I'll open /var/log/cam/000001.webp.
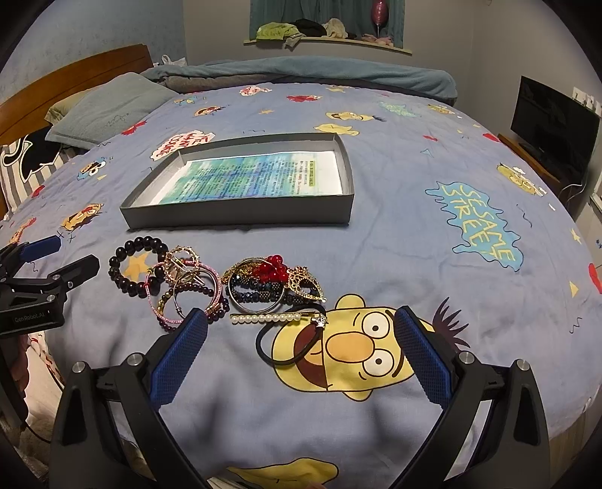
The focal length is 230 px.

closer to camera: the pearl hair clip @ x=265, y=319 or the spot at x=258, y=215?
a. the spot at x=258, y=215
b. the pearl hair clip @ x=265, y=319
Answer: b
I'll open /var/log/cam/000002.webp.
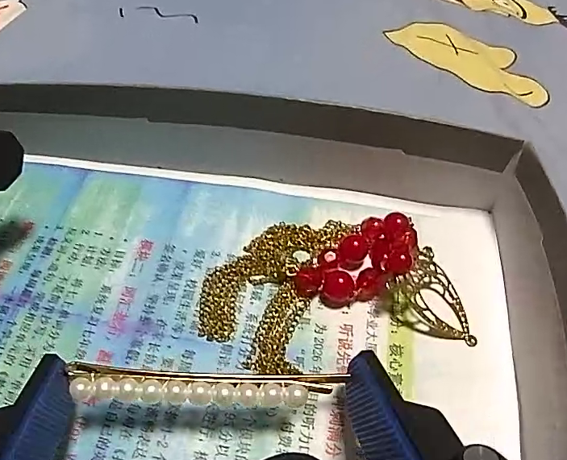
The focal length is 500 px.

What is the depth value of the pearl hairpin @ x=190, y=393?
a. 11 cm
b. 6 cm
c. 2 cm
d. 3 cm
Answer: a
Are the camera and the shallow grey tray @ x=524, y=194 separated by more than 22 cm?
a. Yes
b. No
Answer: b
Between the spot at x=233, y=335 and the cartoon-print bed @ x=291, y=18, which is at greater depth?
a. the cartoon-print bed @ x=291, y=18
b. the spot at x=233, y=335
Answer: a
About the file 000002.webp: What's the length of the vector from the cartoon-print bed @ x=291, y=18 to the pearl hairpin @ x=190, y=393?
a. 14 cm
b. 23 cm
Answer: b
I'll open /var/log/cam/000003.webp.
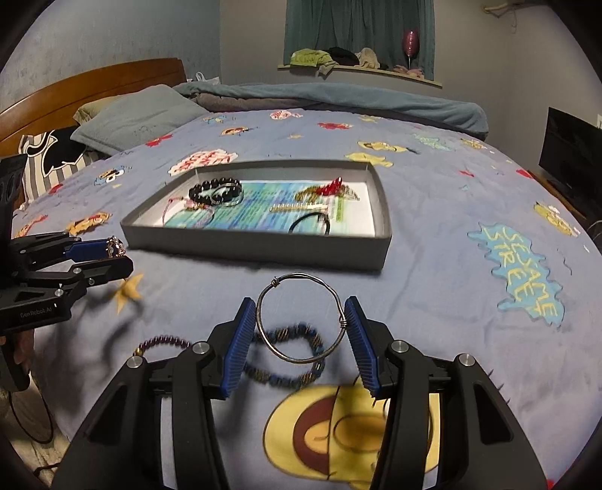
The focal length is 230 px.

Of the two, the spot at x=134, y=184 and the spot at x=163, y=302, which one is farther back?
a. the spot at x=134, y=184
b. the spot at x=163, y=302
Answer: a
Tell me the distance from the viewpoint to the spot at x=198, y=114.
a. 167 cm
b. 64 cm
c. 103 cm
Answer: c
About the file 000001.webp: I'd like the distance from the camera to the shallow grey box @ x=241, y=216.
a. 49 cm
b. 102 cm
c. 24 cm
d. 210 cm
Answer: c
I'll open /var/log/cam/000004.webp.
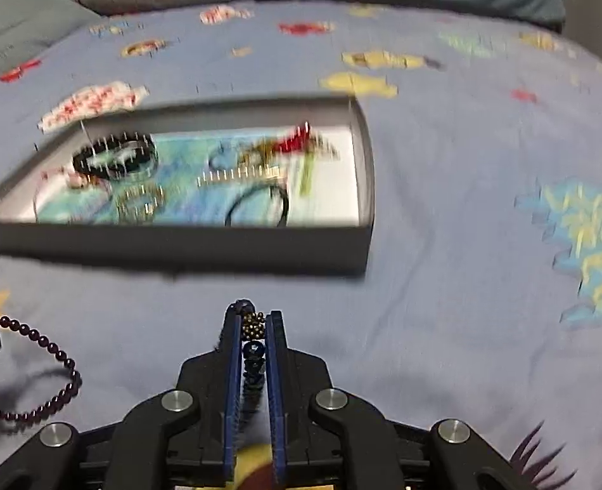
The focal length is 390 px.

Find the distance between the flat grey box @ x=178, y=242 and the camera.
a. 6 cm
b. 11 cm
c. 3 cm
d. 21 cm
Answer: d
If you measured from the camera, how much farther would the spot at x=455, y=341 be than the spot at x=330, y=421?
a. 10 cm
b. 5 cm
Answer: a
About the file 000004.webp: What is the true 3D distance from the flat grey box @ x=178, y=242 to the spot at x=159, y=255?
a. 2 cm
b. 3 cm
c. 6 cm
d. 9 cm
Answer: a
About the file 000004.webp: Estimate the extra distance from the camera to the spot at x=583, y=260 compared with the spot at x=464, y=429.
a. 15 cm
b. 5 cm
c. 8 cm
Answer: a
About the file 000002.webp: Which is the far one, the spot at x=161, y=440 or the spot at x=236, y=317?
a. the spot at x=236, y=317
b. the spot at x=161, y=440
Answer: a
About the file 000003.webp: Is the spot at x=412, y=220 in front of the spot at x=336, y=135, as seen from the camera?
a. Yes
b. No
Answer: a
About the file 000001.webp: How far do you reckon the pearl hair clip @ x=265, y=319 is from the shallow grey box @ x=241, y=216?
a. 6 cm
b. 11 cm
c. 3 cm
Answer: b
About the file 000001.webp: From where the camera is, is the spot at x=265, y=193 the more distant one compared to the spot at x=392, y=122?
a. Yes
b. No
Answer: b
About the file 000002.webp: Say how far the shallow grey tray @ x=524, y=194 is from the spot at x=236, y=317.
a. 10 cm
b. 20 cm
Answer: a
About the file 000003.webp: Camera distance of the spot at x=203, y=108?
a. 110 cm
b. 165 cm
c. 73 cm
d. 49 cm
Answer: a
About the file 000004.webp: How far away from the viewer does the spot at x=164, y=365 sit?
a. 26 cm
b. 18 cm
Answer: b
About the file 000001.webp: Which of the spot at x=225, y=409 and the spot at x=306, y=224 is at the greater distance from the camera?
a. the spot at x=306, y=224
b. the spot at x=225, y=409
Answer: a
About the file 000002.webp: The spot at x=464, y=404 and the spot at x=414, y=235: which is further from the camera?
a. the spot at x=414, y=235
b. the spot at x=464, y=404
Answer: a
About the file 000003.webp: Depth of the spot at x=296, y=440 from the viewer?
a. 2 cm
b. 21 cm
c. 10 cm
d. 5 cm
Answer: c
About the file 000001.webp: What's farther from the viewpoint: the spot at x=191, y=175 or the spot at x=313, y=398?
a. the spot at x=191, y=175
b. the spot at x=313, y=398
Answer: a
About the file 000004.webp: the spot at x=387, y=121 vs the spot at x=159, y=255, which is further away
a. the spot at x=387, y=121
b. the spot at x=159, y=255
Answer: a
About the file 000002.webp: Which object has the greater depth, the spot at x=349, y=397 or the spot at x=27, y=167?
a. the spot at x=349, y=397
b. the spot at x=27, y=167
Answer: b
